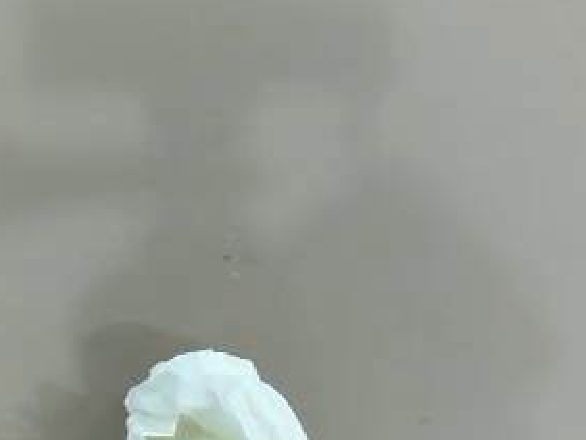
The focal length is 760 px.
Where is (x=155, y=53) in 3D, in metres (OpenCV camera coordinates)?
(-0.029, -0.037, 0.160)

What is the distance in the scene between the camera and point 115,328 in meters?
0.16

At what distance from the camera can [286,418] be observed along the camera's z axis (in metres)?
0.15

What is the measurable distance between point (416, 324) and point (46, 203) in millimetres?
87

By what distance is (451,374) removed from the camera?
0.570 feet

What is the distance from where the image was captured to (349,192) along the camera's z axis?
6.60 inches

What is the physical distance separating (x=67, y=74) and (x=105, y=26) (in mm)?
13

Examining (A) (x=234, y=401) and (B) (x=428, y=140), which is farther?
(B) (x=428, y=140)

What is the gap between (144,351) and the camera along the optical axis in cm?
16.3

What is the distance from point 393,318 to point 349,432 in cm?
2.9

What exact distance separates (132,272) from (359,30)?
73 mm

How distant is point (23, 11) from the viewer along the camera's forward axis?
0.508 feet

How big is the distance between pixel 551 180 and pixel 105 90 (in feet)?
0.34

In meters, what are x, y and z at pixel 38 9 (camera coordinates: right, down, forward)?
(-0.054, -0.047, 0.155)

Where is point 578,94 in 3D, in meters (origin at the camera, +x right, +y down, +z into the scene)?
(0.069, -0.032, 0.175)

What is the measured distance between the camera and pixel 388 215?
169 millimetres

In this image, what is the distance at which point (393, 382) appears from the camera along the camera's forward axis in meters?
0.17

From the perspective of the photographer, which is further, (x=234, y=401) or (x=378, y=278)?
(x=378, y=278)

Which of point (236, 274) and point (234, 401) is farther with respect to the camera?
point (236, 274)

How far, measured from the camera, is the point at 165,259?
0.16m

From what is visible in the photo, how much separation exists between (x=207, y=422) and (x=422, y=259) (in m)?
0.06
